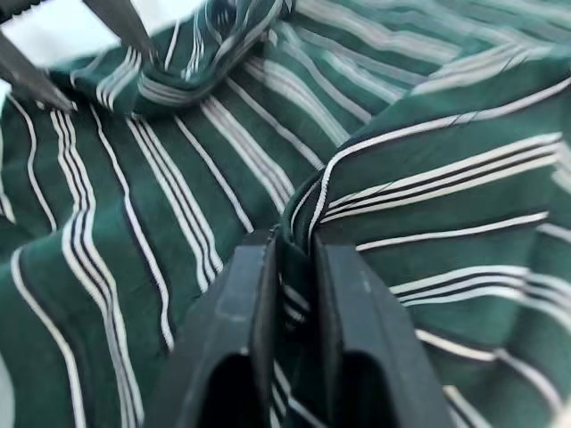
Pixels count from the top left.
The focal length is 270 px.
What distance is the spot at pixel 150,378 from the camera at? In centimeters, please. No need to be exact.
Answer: 9 centimeters or so.
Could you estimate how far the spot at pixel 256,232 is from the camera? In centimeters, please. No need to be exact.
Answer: Close to 9 centimeters.
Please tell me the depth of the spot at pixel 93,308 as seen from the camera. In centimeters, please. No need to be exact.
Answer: I'd estimate 10 centimeters.
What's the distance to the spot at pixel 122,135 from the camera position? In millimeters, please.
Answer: 152 millimeters.
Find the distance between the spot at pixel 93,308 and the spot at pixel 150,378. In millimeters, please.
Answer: Close to 34 millimeters.
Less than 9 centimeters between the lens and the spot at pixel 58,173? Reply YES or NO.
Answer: NO
